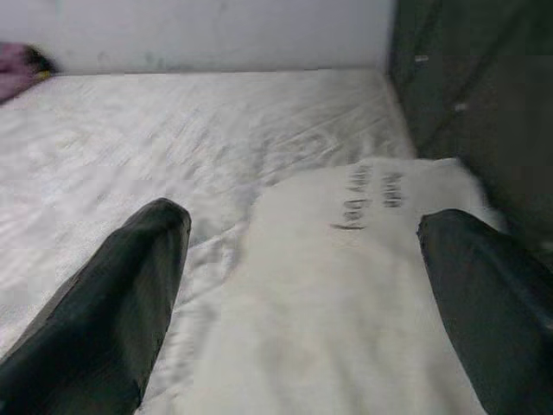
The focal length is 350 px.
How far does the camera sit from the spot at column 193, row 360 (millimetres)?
The spot at column 193, row 360 sits about 444 millimetres away.
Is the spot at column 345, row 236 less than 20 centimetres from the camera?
No.
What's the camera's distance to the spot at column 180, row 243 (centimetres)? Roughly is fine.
9 centimetres or so.
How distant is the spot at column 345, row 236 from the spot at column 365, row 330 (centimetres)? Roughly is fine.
The distance is about 11 centimetres.
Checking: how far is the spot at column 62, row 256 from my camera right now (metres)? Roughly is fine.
It's roughly 0.60 metres from the lens.
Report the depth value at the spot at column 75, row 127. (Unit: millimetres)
Depth: 982 millimetres.
